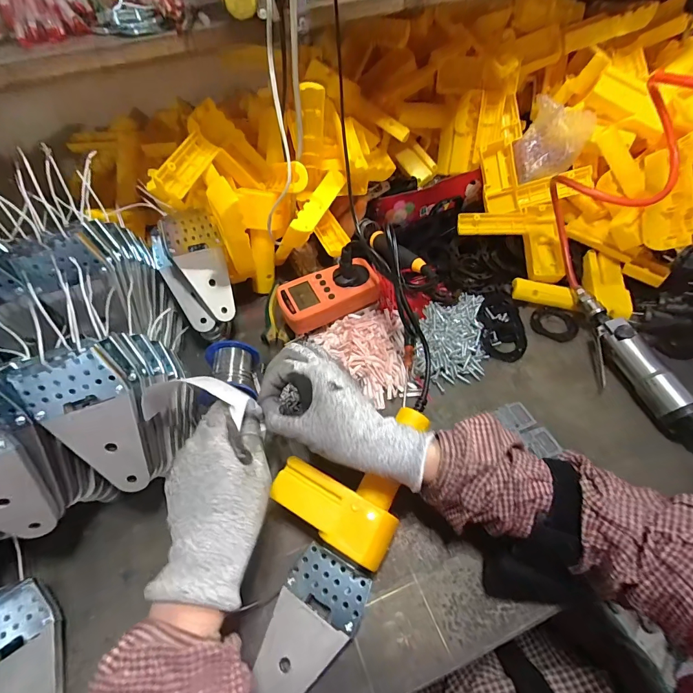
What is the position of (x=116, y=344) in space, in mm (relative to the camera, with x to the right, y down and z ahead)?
(-194, -2, 315)

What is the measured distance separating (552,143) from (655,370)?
0.341 meters

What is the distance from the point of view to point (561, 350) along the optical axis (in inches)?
18.77

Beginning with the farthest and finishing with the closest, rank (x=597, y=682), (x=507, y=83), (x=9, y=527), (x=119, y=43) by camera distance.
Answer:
1. (x=507, y=83)
2. (x=597, y=682)
3. (x=119, y=43)
4. (x=9, y=527)

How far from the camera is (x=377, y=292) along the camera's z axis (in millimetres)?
487

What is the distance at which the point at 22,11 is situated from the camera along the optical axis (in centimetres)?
33.1

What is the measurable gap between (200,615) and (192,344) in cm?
34.2

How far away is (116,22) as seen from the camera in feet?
1.142

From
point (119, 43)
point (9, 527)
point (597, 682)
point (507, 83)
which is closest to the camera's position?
point (9, 527)

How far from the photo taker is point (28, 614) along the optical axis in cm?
32.0

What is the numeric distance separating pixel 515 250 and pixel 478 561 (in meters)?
0.417

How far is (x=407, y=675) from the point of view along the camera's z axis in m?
0.303

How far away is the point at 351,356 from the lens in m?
0.468

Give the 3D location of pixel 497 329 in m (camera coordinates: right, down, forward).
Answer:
(0.198, -0.022, 0.491)

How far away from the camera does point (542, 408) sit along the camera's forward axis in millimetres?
440

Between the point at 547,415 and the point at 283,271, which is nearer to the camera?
the point at 547,415

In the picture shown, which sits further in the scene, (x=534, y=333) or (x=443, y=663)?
(x=534, y=333)

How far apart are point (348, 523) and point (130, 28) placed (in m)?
0.497

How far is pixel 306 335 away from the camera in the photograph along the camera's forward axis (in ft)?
1.613

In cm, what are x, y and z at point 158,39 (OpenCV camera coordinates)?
(-17.4, -28.4, 34.7)

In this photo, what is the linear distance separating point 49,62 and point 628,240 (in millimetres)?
657

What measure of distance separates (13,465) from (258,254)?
0.356m

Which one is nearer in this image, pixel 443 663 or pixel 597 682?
pixel 443 663
